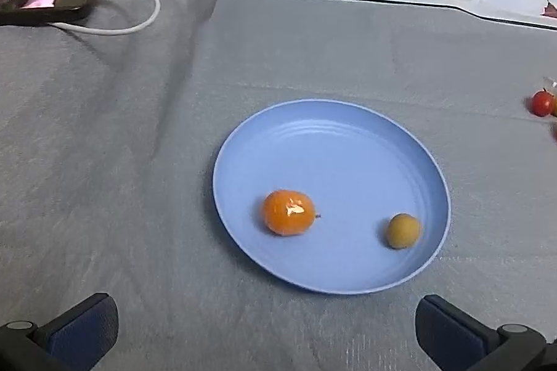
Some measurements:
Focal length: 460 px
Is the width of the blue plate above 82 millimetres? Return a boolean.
True
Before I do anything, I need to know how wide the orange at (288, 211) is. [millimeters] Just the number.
40
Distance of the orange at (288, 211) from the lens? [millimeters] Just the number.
343
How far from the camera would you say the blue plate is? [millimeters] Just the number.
406
